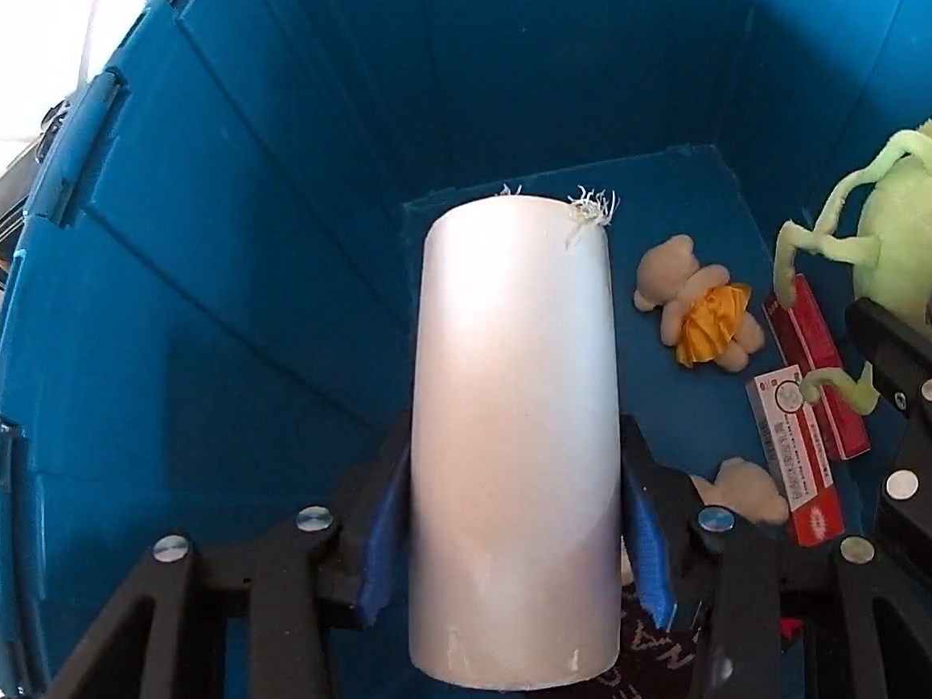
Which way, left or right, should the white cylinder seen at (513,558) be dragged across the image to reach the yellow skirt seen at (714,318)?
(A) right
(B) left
A
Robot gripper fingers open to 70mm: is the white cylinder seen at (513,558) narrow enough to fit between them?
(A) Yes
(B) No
A
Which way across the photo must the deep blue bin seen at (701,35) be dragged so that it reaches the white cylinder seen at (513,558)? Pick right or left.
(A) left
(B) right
A
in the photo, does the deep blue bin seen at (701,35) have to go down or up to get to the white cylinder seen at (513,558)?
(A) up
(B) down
B
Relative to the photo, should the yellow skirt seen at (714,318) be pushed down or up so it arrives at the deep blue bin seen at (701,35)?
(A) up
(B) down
A
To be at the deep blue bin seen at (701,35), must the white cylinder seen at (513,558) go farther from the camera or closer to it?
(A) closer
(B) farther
B
